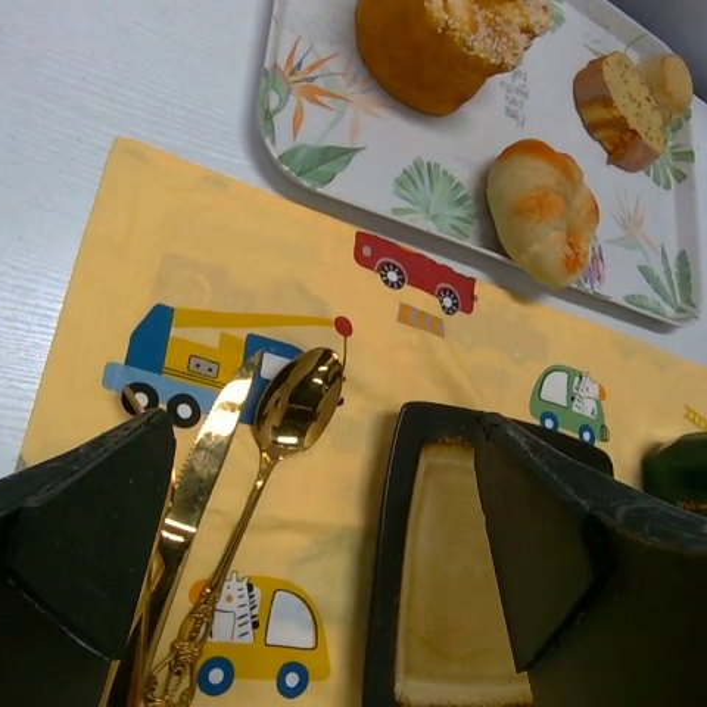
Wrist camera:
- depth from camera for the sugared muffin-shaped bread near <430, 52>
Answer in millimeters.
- roughly 358 mm
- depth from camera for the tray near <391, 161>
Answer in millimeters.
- roughly 394 mm
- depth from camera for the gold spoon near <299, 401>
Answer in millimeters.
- roughly 303 mm
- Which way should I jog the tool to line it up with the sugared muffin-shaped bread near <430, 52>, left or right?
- right
